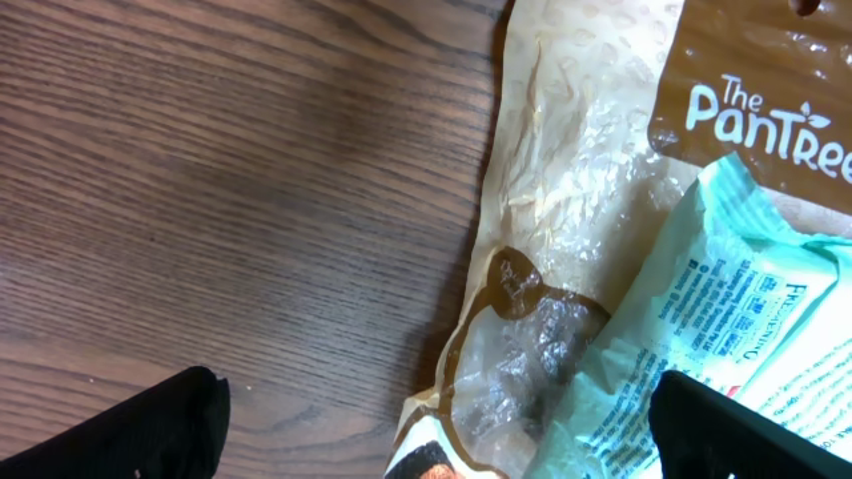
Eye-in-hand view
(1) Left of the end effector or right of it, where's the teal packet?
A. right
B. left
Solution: A
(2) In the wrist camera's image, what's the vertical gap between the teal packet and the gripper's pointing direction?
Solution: 0.7 inches up.
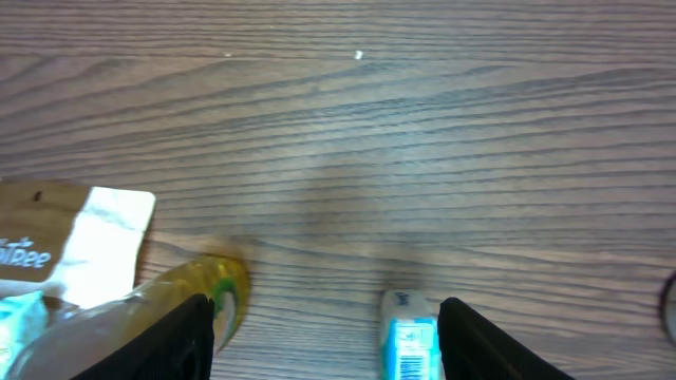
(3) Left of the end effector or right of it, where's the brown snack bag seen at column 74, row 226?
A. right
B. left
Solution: B
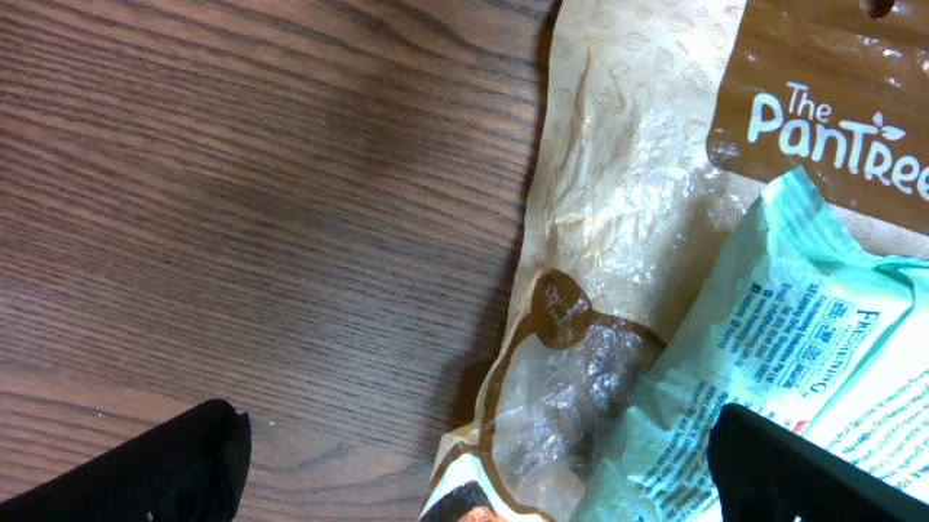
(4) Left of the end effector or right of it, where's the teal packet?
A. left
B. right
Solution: B
